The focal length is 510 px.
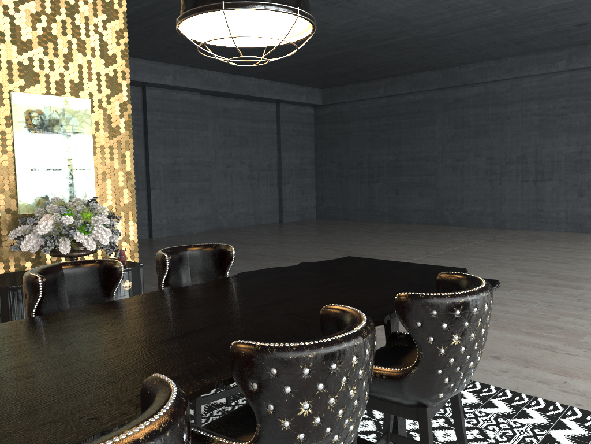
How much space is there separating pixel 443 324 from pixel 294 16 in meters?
1.58

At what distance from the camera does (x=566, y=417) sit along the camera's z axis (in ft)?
10.3

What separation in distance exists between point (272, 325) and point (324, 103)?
50.7ft

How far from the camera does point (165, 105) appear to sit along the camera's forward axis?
13188 mm

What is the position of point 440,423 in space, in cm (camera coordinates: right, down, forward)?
(88, 125, 310)

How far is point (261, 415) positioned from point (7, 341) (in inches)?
46.5

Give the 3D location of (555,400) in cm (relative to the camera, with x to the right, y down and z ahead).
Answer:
(172, 121, 339)

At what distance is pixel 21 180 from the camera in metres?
4.54

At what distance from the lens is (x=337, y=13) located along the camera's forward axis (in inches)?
354

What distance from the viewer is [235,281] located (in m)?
2.94

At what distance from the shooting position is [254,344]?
4.32 feet

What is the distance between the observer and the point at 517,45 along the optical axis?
1161cm

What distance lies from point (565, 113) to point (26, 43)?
11697mm

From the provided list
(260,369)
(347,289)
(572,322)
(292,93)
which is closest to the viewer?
(260,369)

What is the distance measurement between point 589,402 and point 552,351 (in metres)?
0.98

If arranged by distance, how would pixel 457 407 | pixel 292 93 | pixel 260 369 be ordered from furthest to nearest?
pixel 292 93 → pixel 457 407 → pixel 260 369

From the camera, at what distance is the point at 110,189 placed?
519 cm

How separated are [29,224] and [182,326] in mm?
2897

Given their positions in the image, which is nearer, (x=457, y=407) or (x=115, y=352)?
(x=115, y=352)

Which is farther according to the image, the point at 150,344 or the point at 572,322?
the point at 572,322

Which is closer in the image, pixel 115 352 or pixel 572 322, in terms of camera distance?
pixel 115 352

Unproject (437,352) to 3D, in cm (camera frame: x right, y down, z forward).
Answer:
(50, 48, 180)

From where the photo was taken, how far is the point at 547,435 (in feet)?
9.62
